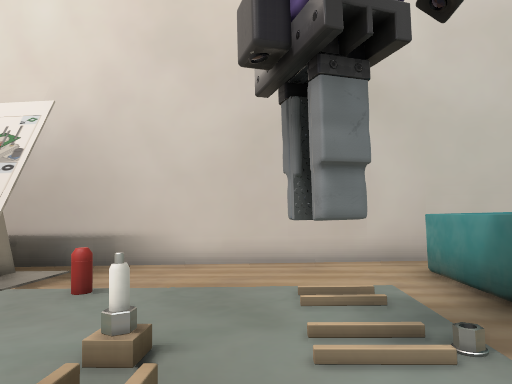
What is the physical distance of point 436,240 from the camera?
454 millimetres

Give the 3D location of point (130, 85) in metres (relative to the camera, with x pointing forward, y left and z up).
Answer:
(0.659, 0.236, 0.201)

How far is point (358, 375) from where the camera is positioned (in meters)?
0.164

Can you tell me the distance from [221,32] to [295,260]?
44.2 centimetres

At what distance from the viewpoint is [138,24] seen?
2.184ft

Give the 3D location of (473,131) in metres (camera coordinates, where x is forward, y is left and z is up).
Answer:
(0.613, -0.381, 0.106)

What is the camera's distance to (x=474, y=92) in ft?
2.023

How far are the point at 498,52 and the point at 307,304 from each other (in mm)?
611

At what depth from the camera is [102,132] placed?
0.657 meters

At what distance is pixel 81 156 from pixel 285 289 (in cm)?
49.7

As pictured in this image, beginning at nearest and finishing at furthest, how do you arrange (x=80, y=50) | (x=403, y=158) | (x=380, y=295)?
1. (x=380, y=295)
2. (x=403, y=158)
3. (x=80, y=50)

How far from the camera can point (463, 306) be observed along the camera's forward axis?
308mm

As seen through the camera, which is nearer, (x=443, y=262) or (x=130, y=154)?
(x=443, y=262)

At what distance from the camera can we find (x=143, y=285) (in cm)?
43.8

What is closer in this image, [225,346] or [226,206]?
[225,346]

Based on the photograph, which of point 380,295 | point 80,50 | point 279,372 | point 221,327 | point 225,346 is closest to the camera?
point 279,372

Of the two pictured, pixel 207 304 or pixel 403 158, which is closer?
pixel 207 304

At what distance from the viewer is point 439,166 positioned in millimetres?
613

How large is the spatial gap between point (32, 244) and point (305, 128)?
64.2 centimetres

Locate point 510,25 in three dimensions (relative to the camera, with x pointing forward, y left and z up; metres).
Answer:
(0.620, -0.451, 0.295)

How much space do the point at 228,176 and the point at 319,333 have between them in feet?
1.466

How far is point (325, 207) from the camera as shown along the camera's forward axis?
0.176 m

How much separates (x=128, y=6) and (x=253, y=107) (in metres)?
0.313
